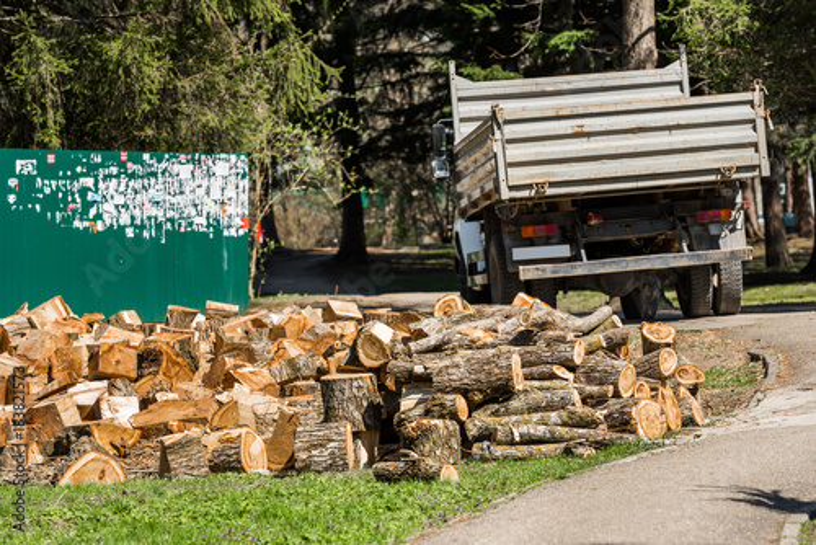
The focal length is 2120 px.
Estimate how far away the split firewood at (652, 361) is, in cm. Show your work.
Endpoints: (632, 363), (677, 363)
Real size ≈ 38.3 cm
Apparent size = 677 − 632 = 45 px
Distance from the camera = focal length × real size / apparent size = 2120 × 38.3 / 45 = 1804.4 cm
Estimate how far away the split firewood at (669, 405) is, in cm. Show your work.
Endpoints: (661, 386), (678, 430)
Real size ≈ 37.3 cm
Apparent size = √((678 − 661)² + (430 − 386)²) = 47 px
Distance from the camera = focal length × real size / apparent size = 2120 × 37.3 / 47 = 1682.5 cm
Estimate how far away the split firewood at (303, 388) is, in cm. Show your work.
Endpoints: (281, 389), (320, 386)
Real size ≈ 37.6 cm
Apparent size = √((320 − 281)² + (389 − 386)²) = 39 px
Distance from the camera = focal length × real size / apparent size = 2120 × 37.6 / 39 = 2043.9 cm
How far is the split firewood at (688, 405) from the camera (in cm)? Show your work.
Endpoints: (682, 386), (692, 426)
Real size ≈ 33.7 cm
Apparent size = √((692 − 682)² + (426 − 386)²) = 41 px
Distance from the camera = focal length × real size / apparent size = 2120 × 33.7 / 41 = 1742.5 cm
